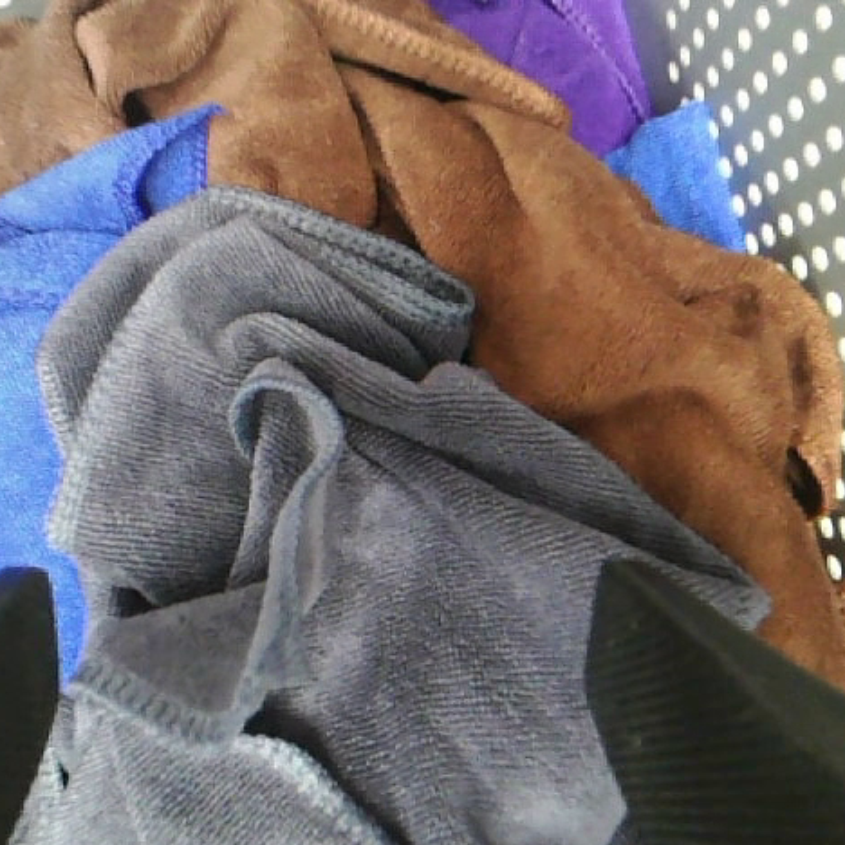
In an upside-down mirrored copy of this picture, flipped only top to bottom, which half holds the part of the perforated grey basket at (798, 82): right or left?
Right
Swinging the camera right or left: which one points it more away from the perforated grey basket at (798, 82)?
Left
